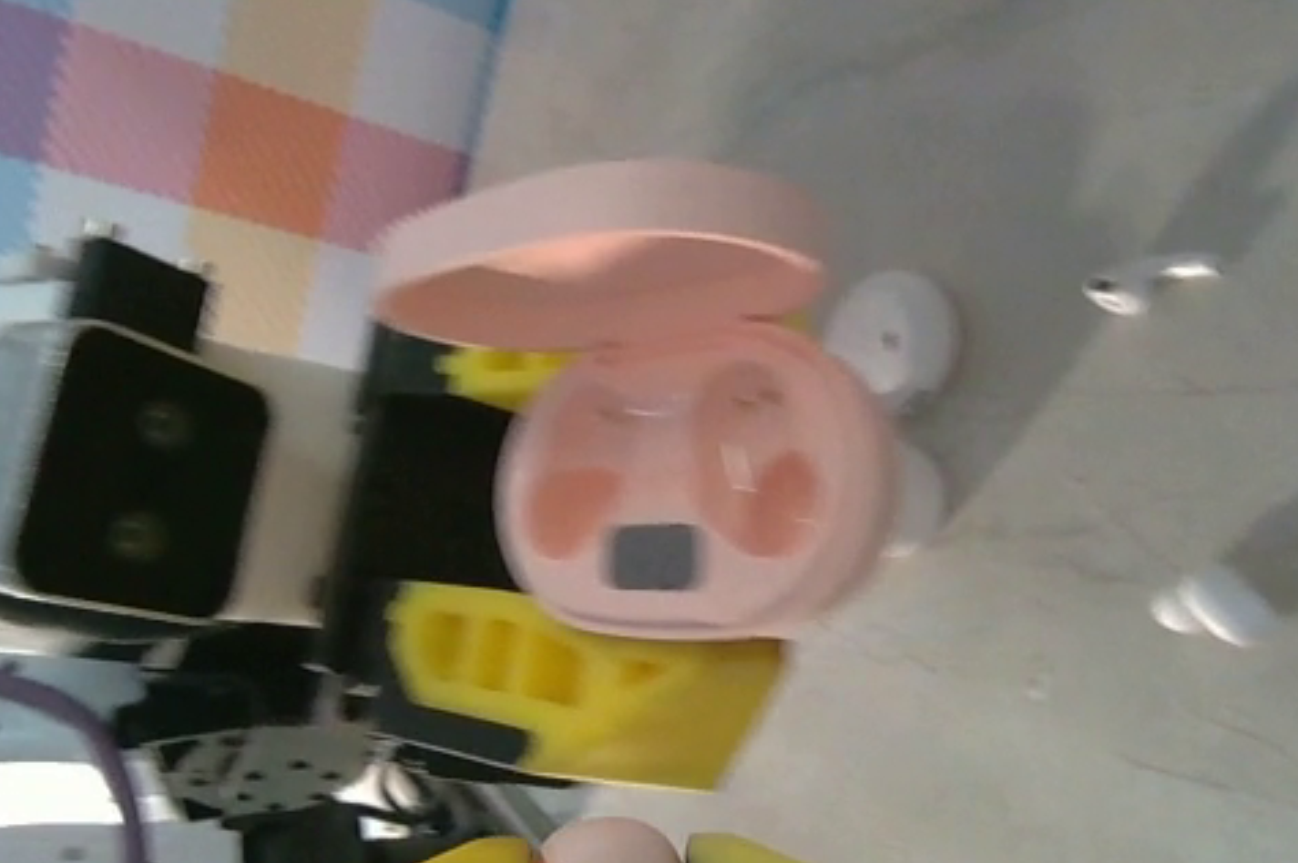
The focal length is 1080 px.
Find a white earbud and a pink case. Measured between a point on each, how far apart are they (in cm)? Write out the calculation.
White earbud: pixel (1124, 290), depth ≈ 29.0 cm
Pink case: pixel (698, 482), depth ≈ 13.6 cm
Offset across the image ≈ 14.2 cm
Depth offset = 29.0 − 13.6 = 15.4 cm
Straight-line distance = √(offset across the image² + depth offset²) = √(14.2² + 15.4²) = 20.9 cm
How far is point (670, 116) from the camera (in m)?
0.52
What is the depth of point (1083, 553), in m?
0.30
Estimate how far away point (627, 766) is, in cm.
15.0
